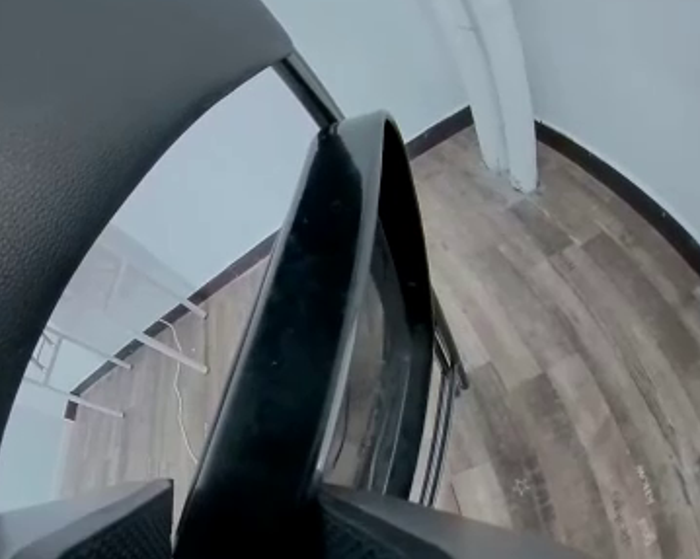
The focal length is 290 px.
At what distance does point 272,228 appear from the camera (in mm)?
1339

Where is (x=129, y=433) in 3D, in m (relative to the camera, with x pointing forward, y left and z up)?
(1.092, 1.105, -0.797)

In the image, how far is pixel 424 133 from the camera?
129.0 centimetres

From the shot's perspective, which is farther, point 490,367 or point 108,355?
point 108,355

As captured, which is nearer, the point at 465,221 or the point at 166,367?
the point at 465,221

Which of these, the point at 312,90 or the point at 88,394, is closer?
the point at 312,90

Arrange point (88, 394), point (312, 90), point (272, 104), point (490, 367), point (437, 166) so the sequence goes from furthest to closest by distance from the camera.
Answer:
point (88, 394) → point (437, 166) → point (272, 104) → point (490, 367) → point (312, 90)

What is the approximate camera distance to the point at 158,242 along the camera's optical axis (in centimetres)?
115.9

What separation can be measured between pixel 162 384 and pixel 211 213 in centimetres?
90.0

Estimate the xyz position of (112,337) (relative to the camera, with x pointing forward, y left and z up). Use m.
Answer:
(1.361, 1.413, -0.314)

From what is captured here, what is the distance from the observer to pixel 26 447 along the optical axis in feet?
3.225

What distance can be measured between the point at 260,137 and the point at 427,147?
27.89 inches

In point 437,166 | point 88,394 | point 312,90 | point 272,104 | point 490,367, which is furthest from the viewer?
point 88,394

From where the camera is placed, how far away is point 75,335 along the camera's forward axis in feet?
4.022

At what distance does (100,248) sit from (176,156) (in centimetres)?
49.7

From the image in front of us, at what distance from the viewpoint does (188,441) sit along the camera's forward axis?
0.941 metres

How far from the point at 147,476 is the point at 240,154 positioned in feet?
4.781

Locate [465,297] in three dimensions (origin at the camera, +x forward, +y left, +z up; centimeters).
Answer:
(90.4, -33.5, -4.4)

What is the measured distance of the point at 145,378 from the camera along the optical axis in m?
1.298

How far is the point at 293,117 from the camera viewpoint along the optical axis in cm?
107.5

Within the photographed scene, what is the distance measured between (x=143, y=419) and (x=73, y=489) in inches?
35.73

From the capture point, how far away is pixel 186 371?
1.193 meters

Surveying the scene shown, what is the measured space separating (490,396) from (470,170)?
831mm
